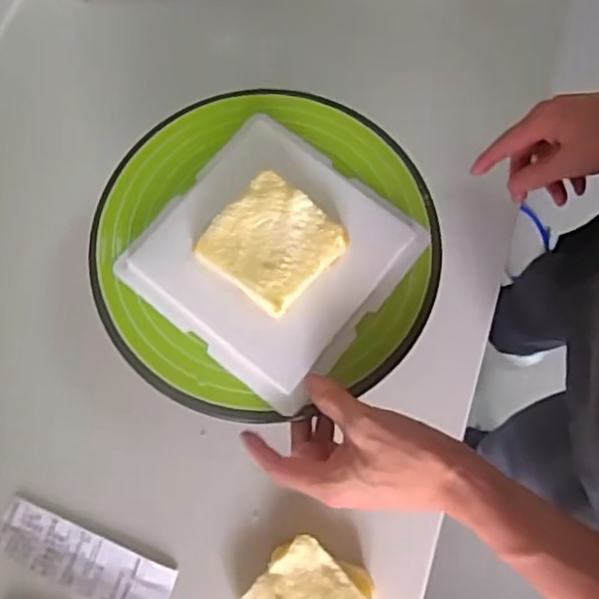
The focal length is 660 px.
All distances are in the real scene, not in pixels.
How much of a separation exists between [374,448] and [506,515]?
0.290ft

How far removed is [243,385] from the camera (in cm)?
52.3

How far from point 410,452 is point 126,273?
267 mm

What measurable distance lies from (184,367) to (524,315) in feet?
2.103

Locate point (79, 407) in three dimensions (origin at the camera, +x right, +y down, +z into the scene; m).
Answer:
(-0.238, 0.115, 0.713)

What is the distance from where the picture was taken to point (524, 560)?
399mm

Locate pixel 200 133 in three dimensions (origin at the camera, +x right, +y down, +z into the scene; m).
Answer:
(-0.089, -0.149, 0.575)

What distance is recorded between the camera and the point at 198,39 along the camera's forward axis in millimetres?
811

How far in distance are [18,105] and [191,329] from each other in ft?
1.403

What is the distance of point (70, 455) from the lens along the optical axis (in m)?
0.671

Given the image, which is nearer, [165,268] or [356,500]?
[356,500]

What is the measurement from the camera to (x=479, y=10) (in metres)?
0.815

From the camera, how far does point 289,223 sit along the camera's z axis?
1.684 feet

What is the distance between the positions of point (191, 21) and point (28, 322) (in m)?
0.415

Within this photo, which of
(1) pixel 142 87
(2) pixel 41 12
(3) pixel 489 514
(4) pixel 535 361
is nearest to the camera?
(3) pixel 489 514

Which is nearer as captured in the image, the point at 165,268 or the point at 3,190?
the point at 165,268

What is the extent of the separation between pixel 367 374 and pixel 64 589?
336mm

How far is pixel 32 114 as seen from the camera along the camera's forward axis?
0.775m

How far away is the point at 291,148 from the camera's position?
563 mm

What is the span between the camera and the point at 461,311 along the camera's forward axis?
0.705 m

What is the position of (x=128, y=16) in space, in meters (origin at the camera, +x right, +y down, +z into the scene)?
(-0.213, -0.353, 0.783)

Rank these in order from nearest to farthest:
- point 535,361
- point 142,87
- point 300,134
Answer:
point 300,134 < point 142,87 < point 535,361

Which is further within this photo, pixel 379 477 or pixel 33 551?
pixel 33 551
